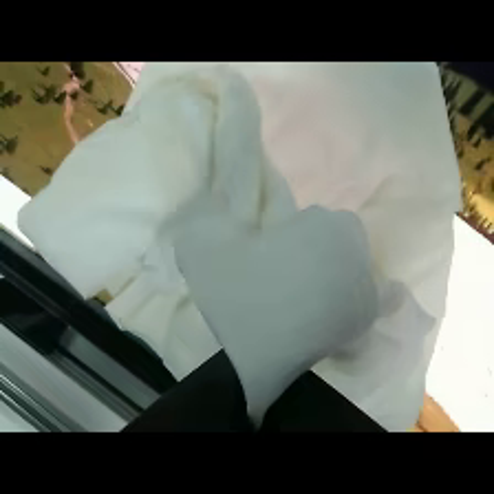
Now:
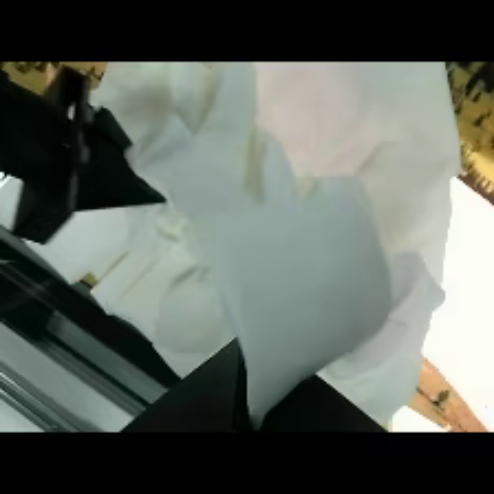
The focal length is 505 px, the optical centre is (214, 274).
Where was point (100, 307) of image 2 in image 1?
[114, 323]
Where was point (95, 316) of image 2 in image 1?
[107, 331]
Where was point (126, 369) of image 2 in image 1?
[134, 384]
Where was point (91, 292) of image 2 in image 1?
[106, 309]
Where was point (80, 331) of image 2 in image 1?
[91, 346]
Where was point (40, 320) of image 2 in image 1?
[53, 334]
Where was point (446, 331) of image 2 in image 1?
[445, 358]
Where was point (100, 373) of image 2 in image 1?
[108, 388]
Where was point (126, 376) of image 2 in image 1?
[134, 391]
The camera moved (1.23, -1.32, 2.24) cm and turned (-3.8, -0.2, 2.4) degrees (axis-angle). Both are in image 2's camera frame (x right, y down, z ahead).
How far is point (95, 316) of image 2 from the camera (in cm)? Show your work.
In image 1: (107, 331)
Lens distortion: small
Without the rotation = (107, 331) rotated by (3.8, 0.2, -2.4) degrees = (111, 302)
Parallax in x = 111 - 95 = 16 px
Pixels from centre = 111 - 214 = -103 px
Depth = (focal length * move right - pixels from centre * move ahead) / parallax = (505 * 1.23 - (-103) * 2.24) / 16 = (621.15 - (-230.72)) / 16 = 851.87 / 16 = 53.2 cm
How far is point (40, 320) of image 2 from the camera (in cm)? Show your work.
In image 1: (53, 334)
Lens distortion: small
Without the rotation = (53, 334) rotated by (3.8, 0.2, -2.4) degrees = (58, 307)
Parallax in x = 58 - 40 = 18 px
Pixels from centre = 58 - 214 = -156 px
Depth = (focal length * move right - pixels from centre * move ahead) / parallax = (505 * 1.23 - (-156) * 2.24) / 18 = (621.15 - (-349.44)) / 18 = 970.59 / 18 = 53.9 cm
